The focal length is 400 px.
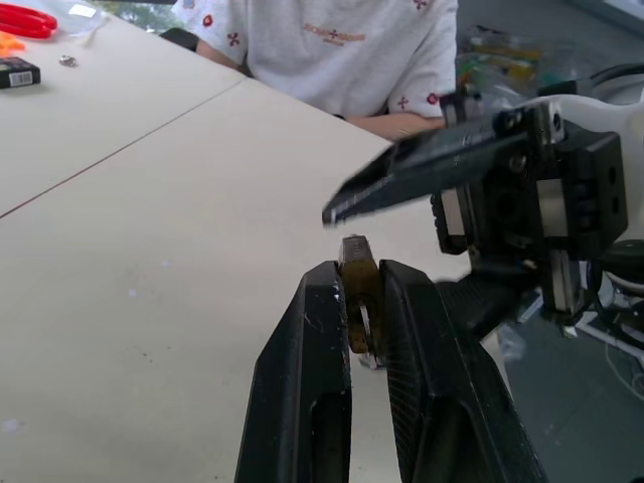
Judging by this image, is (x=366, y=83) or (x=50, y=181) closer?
(x=50, y=181)

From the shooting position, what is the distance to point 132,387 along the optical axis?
7.52 inches

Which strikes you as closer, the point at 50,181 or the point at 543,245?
the point at 543,245

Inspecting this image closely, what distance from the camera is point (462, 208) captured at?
148 millimetres

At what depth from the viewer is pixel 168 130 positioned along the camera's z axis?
1.269 feet

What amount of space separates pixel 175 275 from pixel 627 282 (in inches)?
11.34

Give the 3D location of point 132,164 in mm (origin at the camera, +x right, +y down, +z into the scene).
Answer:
(-156, -66, 324)

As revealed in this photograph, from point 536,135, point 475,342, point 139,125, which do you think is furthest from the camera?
point 139,125

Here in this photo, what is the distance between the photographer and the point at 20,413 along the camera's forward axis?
0.540ft

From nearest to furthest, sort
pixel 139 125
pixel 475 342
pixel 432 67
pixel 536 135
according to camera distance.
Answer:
pixel 475 342
pixel 536 135
pixel 139 125
pixel 432 67

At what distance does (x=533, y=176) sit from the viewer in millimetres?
125

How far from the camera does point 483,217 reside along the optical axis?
144 millimetres

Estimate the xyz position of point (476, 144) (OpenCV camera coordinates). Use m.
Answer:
(0.047, -0.030, 0.120)

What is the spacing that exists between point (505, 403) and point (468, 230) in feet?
0.32

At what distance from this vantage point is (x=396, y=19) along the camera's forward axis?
2.255 ft

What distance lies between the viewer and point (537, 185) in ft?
0.41

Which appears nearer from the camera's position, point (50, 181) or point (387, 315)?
point (387, 315)

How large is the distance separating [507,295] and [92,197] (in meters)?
0.27

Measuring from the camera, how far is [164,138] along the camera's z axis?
1.222 ft

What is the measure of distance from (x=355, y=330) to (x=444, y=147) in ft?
0.20

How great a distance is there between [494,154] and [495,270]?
4.4 centimetres

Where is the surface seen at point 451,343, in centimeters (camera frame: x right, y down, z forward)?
(2.2, 1.7, 6.6)

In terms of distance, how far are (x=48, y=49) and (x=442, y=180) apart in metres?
0.48
